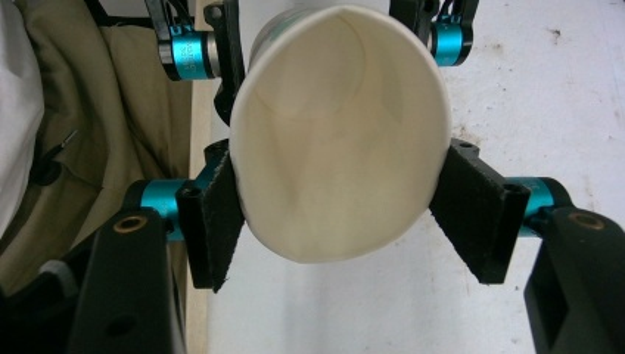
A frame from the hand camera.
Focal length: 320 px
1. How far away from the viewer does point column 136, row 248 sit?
It's 6 centimetres away.
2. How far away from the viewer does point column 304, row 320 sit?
It's 20 centimetres away.
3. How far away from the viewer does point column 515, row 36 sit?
It's 24 centimetres away.
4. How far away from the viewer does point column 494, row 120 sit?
It's 23 centimetres away.
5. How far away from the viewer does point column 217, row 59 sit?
It's 10 centimetres away.
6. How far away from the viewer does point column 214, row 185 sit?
It's 8 centimetres away.
